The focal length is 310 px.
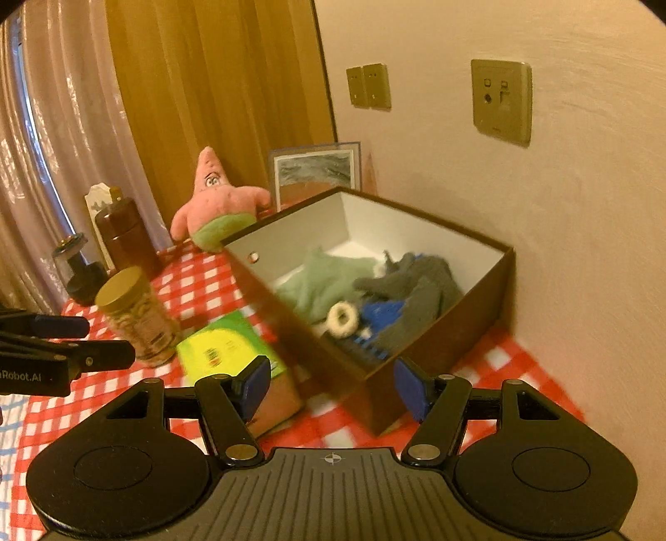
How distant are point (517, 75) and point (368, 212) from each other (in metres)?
0.347

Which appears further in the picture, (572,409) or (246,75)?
(246,75)

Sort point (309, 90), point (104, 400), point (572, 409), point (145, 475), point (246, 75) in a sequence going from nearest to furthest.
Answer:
point (145, 475), point (572, 409), point (104, 400), point (246, 75), point (309, 90)

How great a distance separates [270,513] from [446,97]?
0.441 meters

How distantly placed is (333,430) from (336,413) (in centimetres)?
2.2

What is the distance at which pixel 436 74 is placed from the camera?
32.8 centimetres

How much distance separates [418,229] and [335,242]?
0.652 ft

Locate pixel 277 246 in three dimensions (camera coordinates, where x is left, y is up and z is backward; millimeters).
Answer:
(94, 71, -533)

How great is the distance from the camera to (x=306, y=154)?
2.111 feet

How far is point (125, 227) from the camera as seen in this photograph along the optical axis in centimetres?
56.7

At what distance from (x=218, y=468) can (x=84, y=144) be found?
178.9 centimetres

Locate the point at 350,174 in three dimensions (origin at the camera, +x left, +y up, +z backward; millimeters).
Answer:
(-40, 240, -629)

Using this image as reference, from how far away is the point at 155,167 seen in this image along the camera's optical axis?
64.8 cm

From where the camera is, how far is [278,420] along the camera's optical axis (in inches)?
12.83

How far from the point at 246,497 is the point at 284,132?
31.91 inches

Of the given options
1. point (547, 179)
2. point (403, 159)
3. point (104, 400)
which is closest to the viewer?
point (547, 179)

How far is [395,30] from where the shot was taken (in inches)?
13.84

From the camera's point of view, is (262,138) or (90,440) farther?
(262,138)

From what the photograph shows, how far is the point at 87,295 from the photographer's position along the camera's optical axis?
59.1 cm

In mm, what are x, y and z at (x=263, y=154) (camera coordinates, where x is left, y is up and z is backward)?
(175, 342, -734)

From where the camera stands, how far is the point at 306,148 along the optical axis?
64.0cm

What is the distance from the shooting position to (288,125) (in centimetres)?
71.3

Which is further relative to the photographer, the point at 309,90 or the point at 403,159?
the point at 309,90
